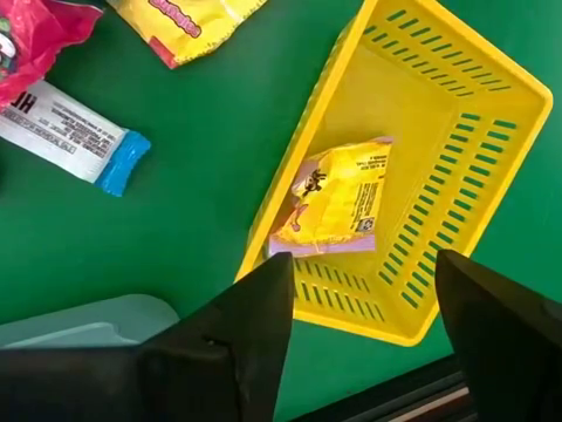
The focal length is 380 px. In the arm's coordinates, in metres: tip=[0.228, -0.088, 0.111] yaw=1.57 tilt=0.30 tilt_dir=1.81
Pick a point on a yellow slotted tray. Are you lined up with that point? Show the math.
Yellow slotted tray: at (467, 129)
Where the gripper would land: (295, 197)
Error right in the image: about 0.109 m
Error up in the image: about 0.031 m
Image right, in the arm's axes = (cos(yaw), sin(yaw)) = (cos(1.57), sin(1.57)) = (0.001, 1.000)
Image up, in the arm's axes = (-sin(yaw), cos(yaw)) = (-1.000, 0.001)
Move = error right * image right + error up * image up = 0.109 * (0.001, 1.000) + 0.031 * (-1.000, 0.001) = (-0.031, 0.109) m
Target = tip + move = (0.228, -0.088) + (-0.031, 0.109) = (0.197, 0.021) m
Length of the move = sqrt((-0.031)^2 + 0.109^2) = 0.113 m
Lined up (within 0.02 m)? 0.113 >= 0.02, so no
